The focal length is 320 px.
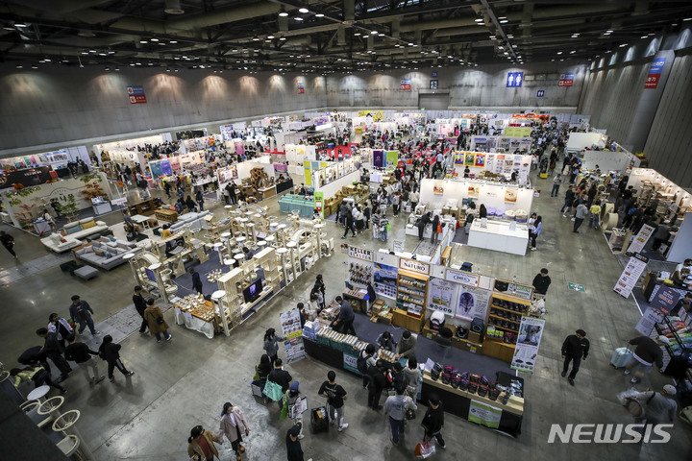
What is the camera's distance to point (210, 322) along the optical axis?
29.1 ft

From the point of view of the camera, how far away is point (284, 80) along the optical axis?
47.8 meters

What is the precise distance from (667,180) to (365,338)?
1597 cm

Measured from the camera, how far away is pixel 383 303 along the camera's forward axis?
31.1ft

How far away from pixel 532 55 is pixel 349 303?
36.6 metres

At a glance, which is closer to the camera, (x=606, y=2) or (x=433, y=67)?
(x=606, y=2)

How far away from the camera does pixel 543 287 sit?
913 centimetres

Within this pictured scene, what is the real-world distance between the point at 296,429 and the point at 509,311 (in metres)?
5.65

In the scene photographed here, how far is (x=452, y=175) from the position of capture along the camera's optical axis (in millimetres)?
18781

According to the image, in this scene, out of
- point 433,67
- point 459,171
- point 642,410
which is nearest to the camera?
point 642,410

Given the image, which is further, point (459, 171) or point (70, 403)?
point (459, 171)

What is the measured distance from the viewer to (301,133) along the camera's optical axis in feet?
99.2

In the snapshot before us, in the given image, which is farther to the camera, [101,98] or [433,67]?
[433,67]

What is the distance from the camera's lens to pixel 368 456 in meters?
5.80

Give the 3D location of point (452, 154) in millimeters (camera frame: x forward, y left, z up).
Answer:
(23891, -8029, 5776)

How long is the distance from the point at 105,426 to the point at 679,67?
2460 cm

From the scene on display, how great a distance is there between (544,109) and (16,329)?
2067 inches

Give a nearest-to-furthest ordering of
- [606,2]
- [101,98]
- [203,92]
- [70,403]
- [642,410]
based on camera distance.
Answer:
[642,410]
[70,403]
[606,2]
[101,98]
[203,92]

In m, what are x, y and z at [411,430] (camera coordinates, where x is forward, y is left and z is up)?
(6.25, -1.30, -3.96)

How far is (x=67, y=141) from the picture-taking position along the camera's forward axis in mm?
27109

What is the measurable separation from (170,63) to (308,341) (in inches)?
1187

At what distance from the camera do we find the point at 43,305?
428 inches

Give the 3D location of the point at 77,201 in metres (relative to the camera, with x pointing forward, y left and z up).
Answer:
(19.33, 16.43, 1.79)
